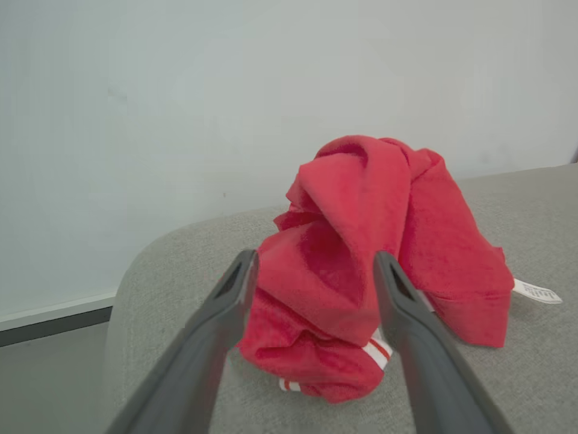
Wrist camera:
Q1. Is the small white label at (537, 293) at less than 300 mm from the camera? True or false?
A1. True

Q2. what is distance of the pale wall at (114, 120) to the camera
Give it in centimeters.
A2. 46.5 cm

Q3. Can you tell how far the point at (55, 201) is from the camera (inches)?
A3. 19.2 in

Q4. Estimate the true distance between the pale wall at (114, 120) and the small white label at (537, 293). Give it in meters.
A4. 0.556 m

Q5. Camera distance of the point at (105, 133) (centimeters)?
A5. 46.8 cm

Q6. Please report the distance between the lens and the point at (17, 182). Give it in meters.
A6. 0.459 m

